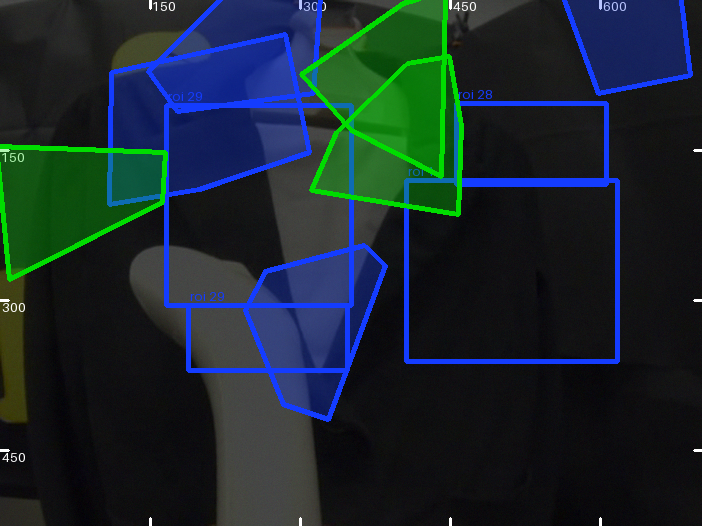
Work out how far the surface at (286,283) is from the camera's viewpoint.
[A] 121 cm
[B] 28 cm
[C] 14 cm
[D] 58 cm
B
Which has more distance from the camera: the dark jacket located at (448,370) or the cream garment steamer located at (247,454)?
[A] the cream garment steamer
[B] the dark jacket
B
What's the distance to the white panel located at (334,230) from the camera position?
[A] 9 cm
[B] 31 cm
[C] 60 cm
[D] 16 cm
B
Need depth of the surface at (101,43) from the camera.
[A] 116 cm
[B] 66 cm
B
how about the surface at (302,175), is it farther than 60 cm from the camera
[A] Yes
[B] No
B
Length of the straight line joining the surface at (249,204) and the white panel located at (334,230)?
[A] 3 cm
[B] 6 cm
B
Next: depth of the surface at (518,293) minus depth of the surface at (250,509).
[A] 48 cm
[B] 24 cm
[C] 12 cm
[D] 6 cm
B
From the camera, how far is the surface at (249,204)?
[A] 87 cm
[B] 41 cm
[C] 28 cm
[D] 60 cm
C
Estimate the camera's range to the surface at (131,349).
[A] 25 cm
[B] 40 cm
A
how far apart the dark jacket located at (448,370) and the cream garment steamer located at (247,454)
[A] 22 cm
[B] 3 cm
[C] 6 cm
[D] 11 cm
A
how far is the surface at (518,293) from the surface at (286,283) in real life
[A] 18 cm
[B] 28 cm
A
